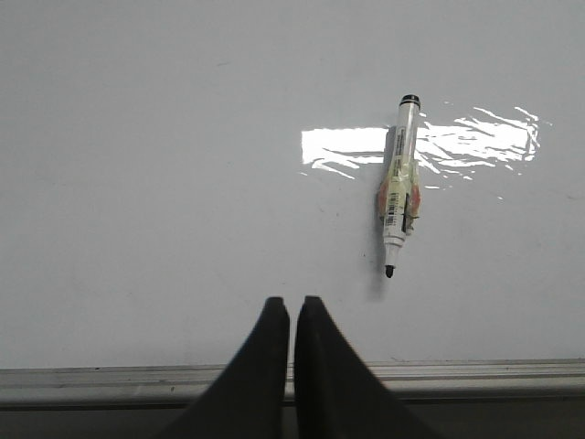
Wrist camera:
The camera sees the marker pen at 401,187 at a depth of 30.7 centimeters.
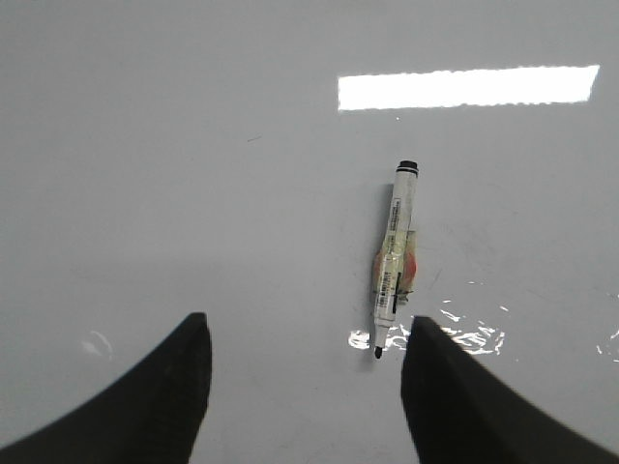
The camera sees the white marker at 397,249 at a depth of 32.4 centimeters.
